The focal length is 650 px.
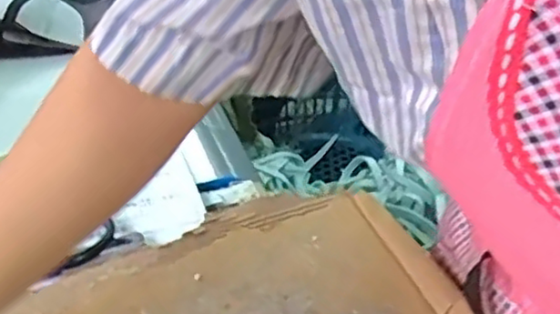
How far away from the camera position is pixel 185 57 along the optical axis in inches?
12.75

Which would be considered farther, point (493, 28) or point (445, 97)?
point (445, 97)

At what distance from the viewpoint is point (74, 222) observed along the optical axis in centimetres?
32.9

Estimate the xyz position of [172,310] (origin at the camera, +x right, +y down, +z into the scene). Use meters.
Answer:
(-0.078, 0.112, 0.460)

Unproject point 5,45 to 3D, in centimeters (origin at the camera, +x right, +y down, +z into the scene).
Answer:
(-31.0, -12.8, 69.7)

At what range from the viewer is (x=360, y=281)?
19.57 inches

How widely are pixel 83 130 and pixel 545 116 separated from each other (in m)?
0.21

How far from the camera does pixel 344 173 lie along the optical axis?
95.8 cm

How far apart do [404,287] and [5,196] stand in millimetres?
304

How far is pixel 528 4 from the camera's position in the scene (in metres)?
0.22

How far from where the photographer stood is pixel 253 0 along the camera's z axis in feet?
0.94

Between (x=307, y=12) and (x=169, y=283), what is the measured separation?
0.878 ft

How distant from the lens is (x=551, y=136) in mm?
241

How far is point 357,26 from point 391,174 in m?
0.67

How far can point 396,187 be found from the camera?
35.57 inches

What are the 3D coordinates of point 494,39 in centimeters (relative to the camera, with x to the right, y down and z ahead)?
(6.8, -3.8, 23.3)

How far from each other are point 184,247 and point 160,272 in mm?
32

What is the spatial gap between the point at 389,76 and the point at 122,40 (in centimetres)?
13.0

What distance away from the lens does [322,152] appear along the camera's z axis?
1.08 meters
